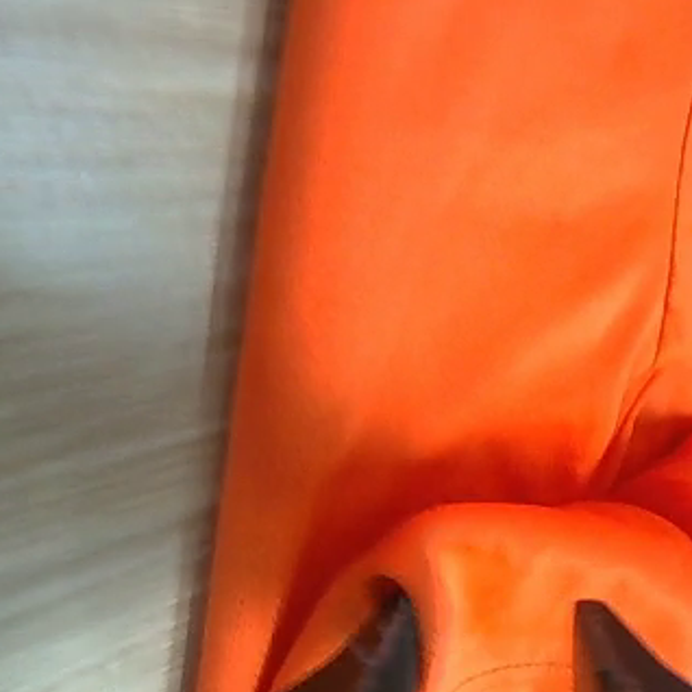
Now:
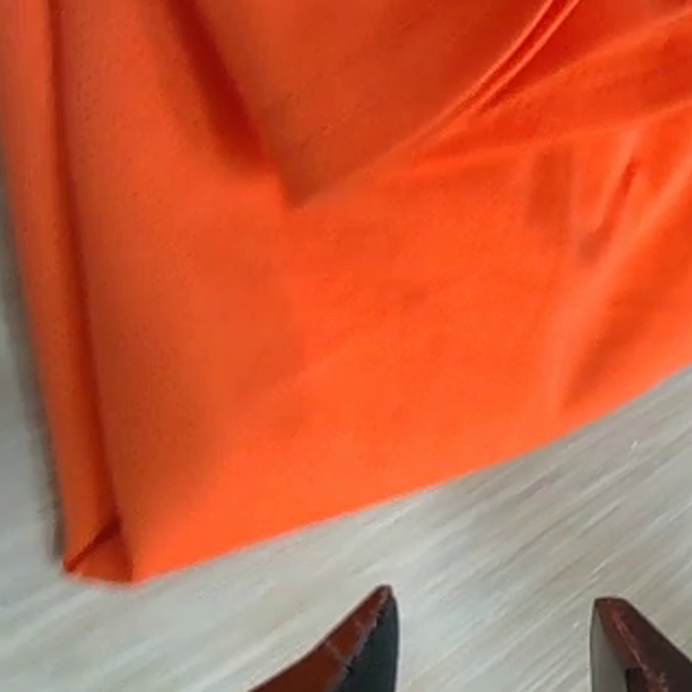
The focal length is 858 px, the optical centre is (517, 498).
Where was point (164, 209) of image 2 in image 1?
out of view
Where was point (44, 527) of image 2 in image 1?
out of view
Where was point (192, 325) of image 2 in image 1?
out of view
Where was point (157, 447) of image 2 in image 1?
out of view
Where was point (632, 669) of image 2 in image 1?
on the gripper
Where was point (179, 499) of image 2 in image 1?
out of view
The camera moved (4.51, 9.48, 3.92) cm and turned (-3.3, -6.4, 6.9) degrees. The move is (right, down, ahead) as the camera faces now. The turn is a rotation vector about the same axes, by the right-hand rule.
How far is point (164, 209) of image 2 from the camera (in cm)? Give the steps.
Same point in image 1: out of view, so can't triangulate
Depth by eye: about 14.6 cm
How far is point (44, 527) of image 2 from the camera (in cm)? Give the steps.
Same point in image 1: out of view, so can't triangulate
Depth by eye: about 16.5 cm
